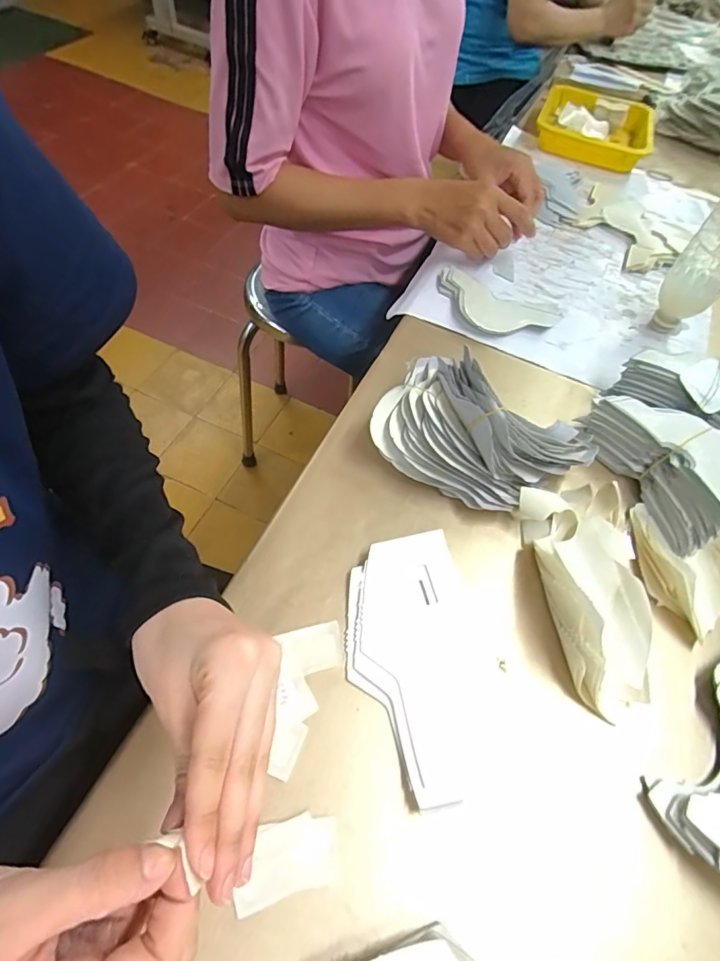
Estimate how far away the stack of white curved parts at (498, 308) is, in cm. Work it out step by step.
Opposite edges: (437, 280), (555, 324)
Real size ~ 15.5 cm
Size in pixels = sqrt((555 - 437)**2 + (324 - 280)**2) = 126 px
Focal length ~ 490 px
Depth = focal length * real size / size in pixels = 490 * 15.5 / 126 = 60.3 cm
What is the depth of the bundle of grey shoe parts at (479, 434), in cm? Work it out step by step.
Opposite edges: (412, 364), (564, 473)
Real size ~ 17.5 cm
Size in pixels = sqrt((564 - 412)**2 + (473 - 364)**2) = 187 px
Depth = focal length * real size / size in pixels = 490 * 17.5 / 187 = 45.9 cm
